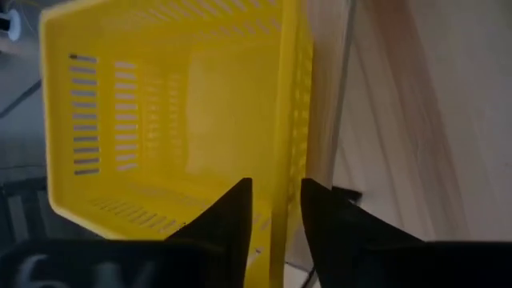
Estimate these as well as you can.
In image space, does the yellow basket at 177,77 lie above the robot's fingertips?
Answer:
Yes.
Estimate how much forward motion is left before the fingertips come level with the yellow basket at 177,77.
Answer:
5.0 inches.
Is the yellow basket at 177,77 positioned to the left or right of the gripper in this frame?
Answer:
Left.
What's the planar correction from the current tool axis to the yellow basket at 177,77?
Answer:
3.1 inches to the left / 1.4 inches up.
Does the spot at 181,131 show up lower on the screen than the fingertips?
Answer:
No.
